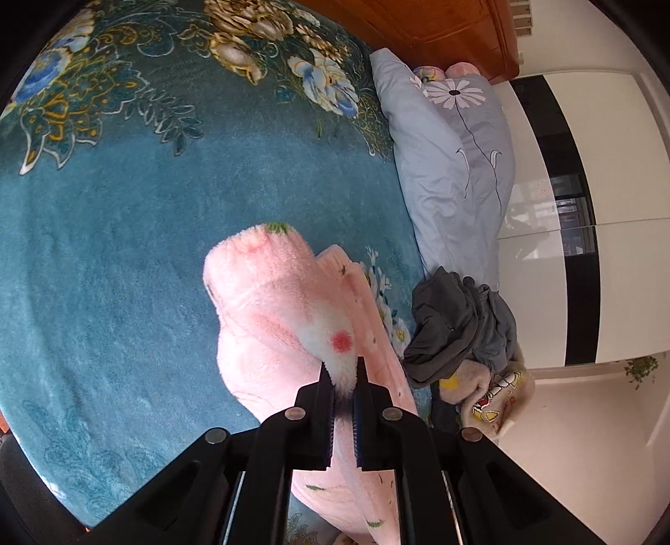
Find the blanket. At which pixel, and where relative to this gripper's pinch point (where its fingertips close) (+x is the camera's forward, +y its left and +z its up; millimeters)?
[125,234], offset (23, 176, 83)

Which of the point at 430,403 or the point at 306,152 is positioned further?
the point at 430,403

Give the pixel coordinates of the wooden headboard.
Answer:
[440,25]

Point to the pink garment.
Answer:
(268, 318)

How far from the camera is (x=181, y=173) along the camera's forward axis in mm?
194

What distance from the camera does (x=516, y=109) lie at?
3.383 ft

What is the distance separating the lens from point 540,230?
126.7cm

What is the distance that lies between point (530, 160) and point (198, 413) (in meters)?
1.907

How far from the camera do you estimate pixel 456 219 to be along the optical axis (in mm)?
583

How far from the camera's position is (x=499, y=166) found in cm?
72.8

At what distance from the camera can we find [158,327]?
173 millimetres

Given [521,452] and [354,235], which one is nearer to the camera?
[354,235]

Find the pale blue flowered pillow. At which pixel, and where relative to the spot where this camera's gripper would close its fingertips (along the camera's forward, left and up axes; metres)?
[452, 167], offset (0.378, -0.266, 0.329)

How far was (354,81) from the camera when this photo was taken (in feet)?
1.532

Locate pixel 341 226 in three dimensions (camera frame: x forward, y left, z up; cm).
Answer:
(37.6, -0.3, 10.0)

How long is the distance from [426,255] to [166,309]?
1.737 feet

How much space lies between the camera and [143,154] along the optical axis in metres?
0.160

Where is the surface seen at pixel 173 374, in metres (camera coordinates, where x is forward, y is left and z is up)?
(0.178, 0.141, -0.069)

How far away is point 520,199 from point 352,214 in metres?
1.544

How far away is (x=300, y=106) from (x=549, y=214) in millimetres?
1668

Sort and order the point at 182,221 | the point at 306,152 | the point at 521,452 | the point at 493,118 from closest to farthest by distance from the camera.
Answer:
the point at 182,221
the point at 306,152
the point at 493,118
the point at 521,452
